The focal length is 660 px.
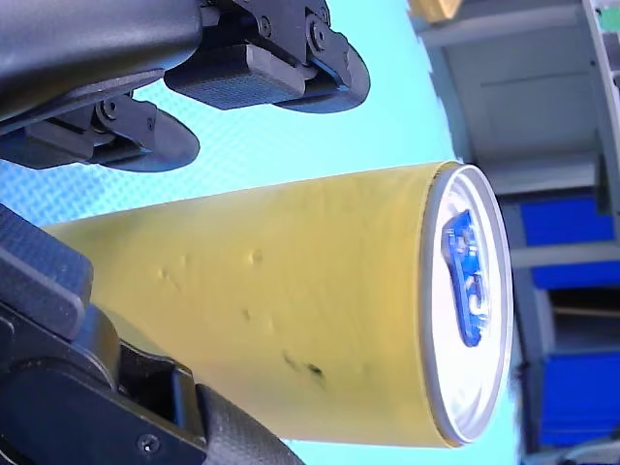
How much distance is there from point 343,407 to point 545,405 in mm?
2933

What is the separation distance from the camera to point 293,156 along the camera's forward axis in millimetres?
323

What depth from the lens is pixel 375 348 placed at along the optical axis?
10.5 centimetres

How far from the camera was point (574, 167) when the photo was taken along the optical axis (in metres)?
2.235

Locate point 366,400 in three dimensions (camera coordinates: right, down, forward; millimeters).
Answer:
(18, 24, 111)

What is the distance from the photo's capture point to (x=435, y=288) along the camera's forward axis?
0.104 metres

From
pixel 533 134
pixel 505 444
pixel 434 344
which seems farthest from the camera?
pixel 533 134

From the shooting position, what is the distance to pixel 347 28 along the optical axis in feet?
1.277

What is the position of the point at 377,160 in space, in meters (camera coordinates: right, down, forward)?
(0.071, -0.063, 0.403)

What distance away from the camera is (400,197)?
4.32 inches

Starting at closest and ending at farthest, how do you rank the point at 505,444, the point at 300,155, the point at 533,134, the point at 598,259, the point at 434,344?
the point at 434,344 < the point at 300,155 < the point at 505,444 < the point at 598,259 < the point at 533,134

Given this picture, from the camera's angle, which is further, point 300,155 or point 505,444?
point 505,444

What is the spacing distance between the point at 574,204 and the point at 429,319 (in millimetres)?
2531

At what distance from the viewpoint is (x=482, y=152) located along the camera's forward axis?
7.896ft

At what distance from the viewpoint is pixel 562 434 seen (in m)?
2.575

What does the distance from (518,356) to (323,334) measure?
2.946m

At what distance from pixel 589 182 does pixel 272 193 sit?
2471 mm

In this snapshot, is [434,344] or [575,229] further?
[575,229]

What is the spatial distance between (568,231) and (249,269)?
2.586 m

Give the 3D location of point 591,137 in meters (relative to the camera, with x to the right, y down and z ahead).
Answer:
(1.236, -0.471, 2.135)

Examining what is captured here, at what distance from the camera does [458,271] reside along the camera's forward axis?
0.115m

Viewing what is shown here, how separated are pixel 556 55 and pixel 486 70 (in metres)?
0.293

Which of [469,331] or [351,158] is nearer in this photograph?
[469,331]
